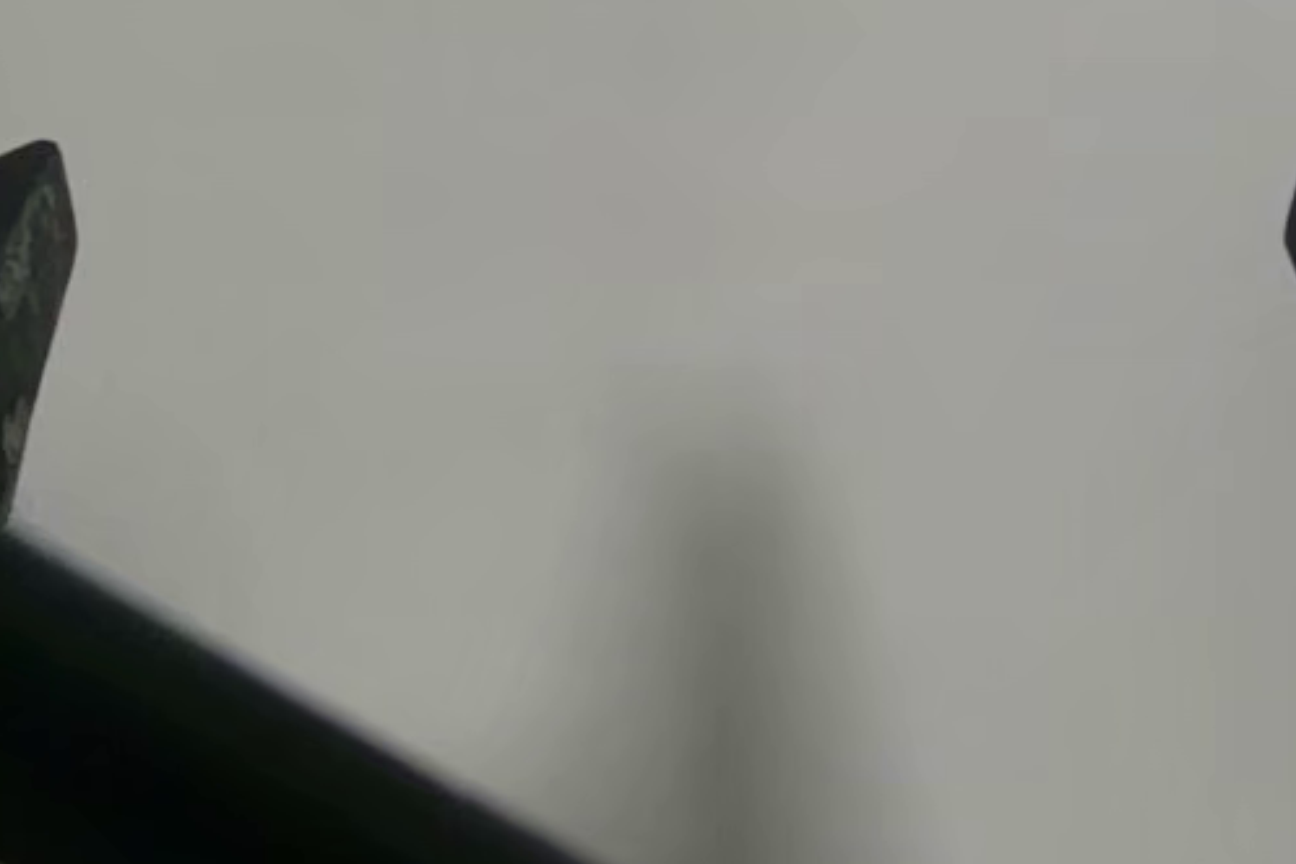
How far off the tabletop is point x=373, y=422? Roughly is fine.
0 cm.
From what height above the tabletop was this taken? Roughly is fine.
21 cm.
